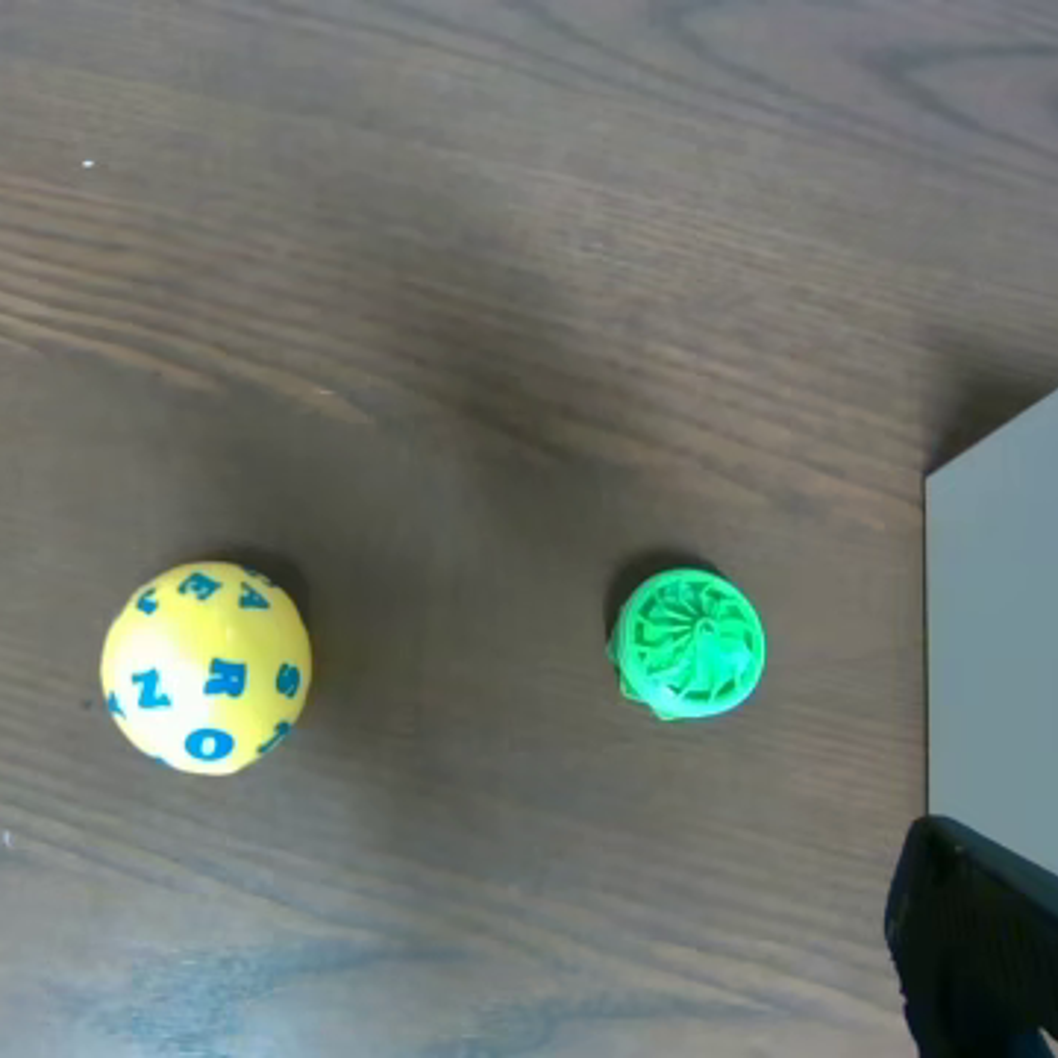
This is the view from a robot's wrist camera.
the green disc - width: 5 centimetres
